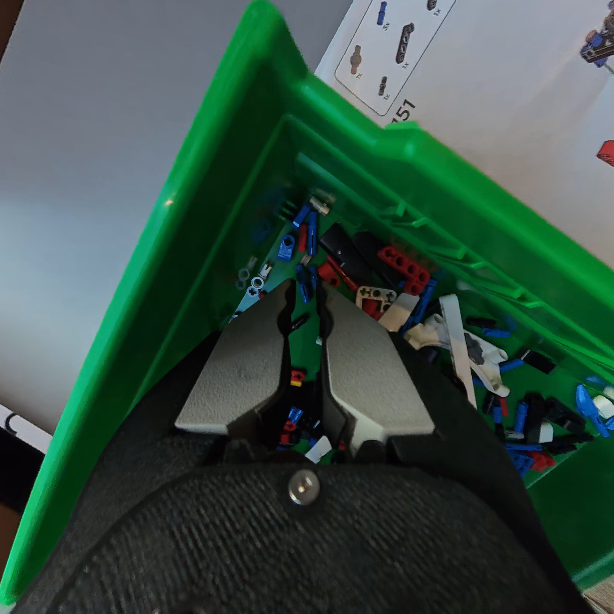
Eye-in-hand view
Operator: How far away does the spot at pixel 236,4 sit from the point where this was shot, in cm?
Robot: 12.2 centimeters
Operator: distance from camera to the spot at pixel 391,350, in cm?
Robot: 8.7 centimeters
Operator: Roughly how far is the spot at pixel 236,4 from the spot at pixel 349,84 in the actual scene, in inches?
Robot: 2.6 inches
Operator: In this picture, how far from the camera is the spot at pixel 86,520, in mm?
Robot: 49 millimeters
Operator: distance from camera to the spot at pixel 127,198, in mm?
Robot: 152 millimeters
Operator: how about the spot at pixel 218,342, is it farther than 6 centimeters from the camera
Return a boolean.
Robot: true
